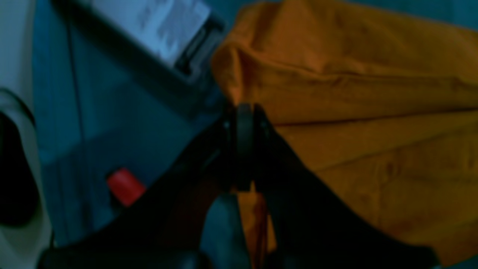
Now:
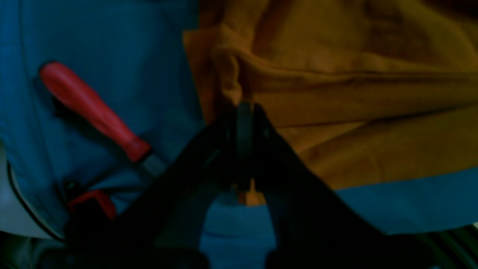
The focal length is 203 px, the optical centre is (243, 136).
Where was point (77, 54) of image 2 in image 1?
[134, 160]
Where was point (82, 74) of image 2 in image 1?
[135, 175]
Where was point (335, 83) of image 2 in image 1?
moved
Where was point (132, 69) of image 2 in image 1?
hidden
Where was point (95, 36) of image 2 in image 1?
[151, 149]
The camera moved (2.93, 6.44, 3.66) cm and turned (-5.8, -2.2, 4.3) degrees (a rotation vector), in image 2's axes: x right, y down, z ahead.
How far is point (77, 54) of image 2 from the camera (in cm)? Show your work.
Same point in image 1: (134, 160)
Lens distortion: small
Without the rotation = (134, 160) rotated by (5.8, 2.2, -4.3) degrees = (146, 147)
Shift in y = 147 - 54 = 93 px
Pixels from centre = 147 - 136 = 11 px
Depth = (focal length · move down - pixels from centre · move ahead) / shift = (203 · 6.44 - 11 · 3.66) / 93 = (1307.32 - 40.26) / 93 = 1267.06 / 93 = 13.6 cm
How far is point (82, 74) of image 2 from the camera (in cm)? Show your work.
Same point in image 1: (135, 175)
Lens distortion: small
Without the rotation = (135, 175) rotated by (5.8, 2.2, -4.3) degrees = (149, 161)
Shift in y = 161 - 74 = 87 px
Pixels from centre = 161 - 136 = 25 px
Depth = (focal length · move down - pixels from centre · move ahead) / shift = (203 · 6.44 - 25 · 3.66) / 87 = (1307.32 - 91.5) / 87 = 1215.82 / 87 = 14.0 cm
